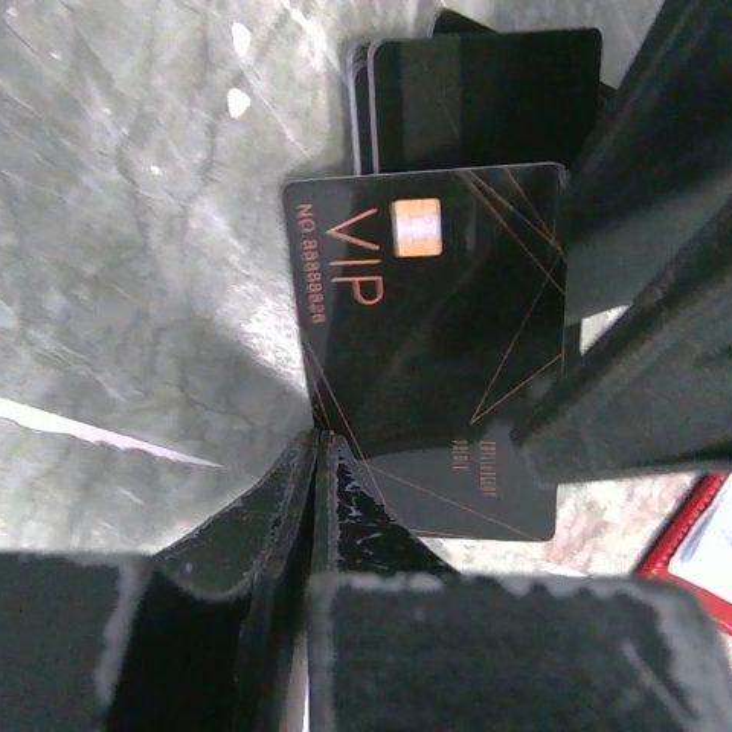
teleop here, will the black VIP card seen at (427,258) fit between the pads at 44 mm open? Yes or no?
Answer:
No
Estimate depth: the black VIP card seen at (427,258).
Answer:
133 mm
